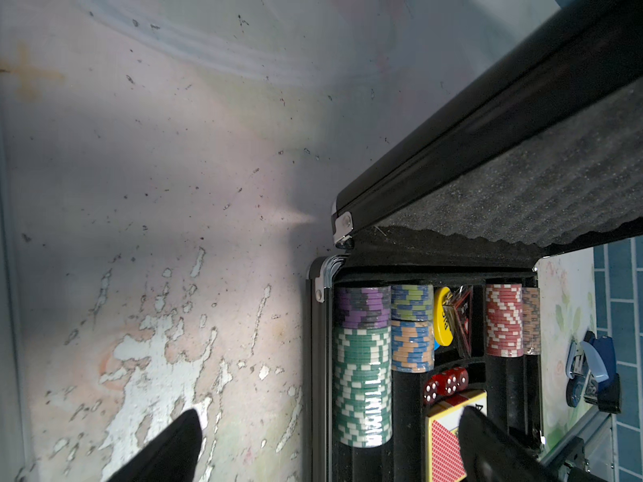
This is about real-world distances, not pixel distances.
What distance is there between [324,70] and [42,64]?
15.6 cm

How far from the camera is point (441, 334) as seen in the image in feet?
0.727

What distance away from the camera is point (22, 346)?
4.77 inches

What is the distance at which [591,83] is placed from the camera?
65mm

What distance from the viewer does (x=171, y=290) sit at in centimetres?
15.1

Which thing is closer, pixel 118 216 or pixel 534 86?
pixel 534 86

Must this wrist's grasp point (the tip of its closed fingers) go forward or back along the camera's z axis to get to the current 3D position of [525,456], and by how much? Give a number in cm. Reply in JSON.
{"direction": "back", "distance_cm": 2.9}

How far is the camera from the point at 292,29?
194 mm

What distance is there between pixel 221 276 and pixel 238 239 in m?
0.023

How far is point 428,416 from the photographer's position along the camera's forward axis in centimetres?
21.1

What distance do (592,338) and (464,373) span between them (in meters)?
0.457

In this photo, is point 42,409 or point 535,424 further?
point 535,424

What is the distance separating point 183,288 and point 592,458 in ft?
2.487

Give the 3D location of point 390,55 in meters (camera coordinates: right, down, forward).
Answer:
(0.062, -0.156, 0.244)

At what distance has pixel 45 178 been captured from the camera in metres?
0.128

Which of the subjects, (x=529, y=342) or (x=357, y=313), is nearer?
(x=357, y=313)

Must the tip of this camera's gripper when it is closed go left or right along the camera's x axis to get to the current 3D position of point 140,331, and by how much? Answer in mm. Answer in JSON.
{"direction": "left", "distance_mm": 98}

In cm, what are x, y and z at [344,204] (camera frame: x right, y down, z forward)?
(1.3, -1.9, 15.7)

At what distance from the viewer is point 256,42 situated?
180 mm

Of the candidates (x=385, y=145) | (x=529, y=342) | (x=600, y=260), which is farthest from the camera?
(x=600, y=260)

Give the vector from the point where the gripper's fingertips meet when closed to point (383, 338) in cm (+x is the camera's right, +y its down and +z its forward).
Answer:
(3.5, 0.3, 7.0)

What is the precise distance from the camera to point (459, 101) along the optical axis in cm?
9.1

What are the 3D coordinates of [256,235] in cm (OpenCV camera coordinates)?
(-4.1, -0.3, 17.5)

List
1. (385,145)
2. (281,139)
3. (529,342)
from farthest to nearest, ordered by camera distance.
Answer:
(529,342)
(385,145)
(281,139)

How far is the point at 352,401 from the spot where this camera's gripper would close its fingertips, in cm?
7.7

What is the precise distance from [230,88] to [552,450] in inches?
24.40

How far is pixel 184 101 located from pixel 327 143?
95 mm
